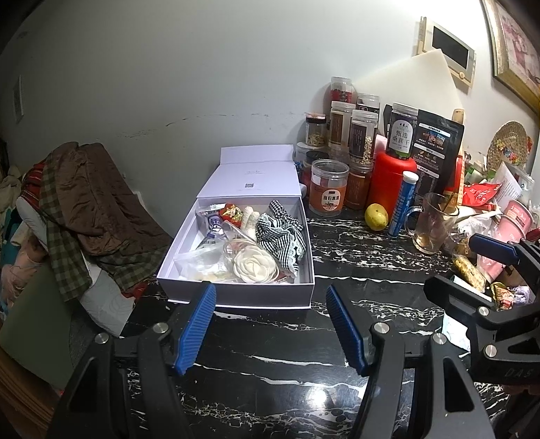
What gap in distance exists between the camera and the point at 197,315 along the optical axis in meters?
0.086

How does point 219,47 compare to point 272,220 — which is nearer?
point 272,220

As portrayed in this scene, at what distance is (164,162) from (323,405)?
33.13 inches

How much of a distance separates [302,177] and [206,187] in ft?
0.809

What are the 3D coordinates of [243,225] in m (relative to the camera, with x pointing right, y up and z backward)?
(-0.046, -0.011, -0.376)

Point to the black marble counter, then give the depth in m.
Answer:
[269, 377], 0.209 m

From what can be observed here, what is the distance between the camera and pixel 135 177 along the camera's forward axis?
30.70 inches

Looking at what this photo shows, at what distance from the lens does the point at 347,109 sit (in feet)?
1.390

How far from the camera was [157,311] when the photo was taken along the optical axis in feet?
0.924

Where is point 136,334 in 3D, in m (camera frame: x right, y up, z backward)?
(-0.203, -0.171, -0.243)

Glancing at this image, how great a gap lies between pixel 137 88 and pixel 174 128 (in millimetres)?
231

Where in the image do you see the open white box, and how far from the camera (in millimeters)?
[234,296], 281 millimeters

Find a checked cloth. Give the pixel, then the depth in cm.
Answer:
[280, 237], 33.6 cm

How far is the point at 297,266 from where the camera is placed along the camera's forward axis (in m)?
0.324

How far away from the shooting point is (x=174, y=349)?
62mm

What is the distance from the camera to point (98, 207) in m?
0.594

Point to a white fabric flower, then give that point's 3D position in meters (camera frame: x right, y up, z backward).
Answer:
(253, 267), at (-0.025, -0.072, -0.317)

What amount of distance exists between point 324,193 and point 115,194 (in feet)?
2.555

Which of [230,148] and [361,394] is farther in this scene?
[230,148]

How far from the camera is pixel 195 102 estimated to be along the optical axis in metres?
0.584

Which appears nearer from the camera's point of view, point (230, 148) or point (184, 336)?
point (184, 336)
